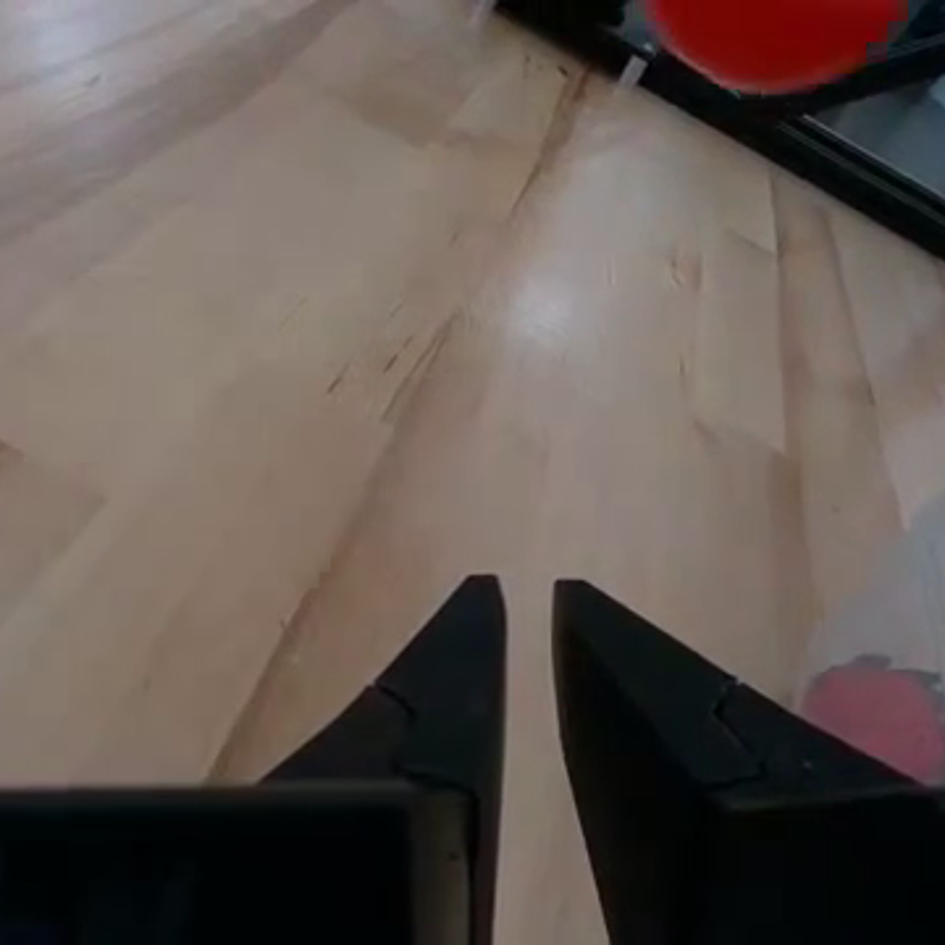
> How far away is the red tomato at [765, 43] from the hand's fingertips?
139 mm
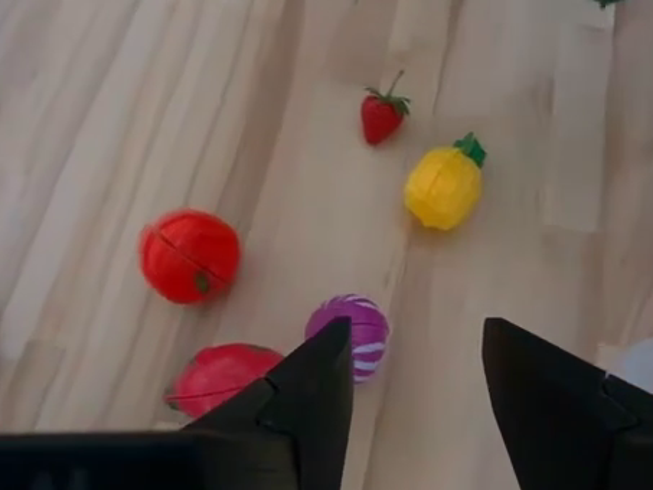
> How far away is the yellow toy at [443, 182] from the hand's fingertips?
204 mm
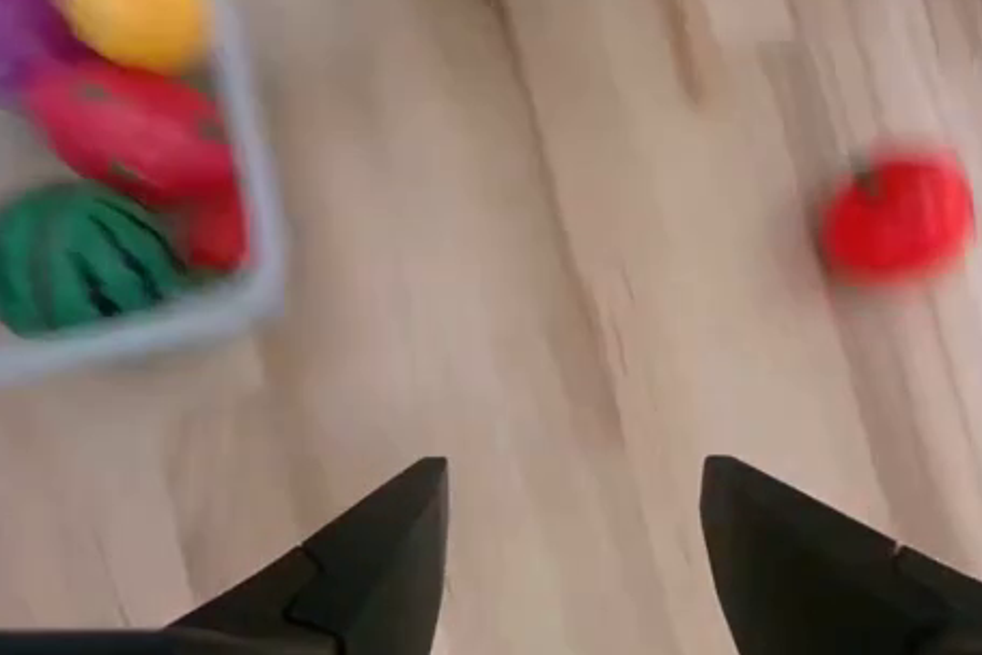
> How far away is the yellow fruit from the hand's fingertips?
222 mm
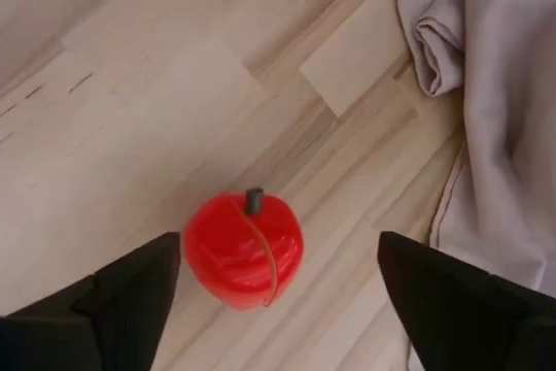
> How far away is the red toy apple from the hand's fingertips?
47 mm
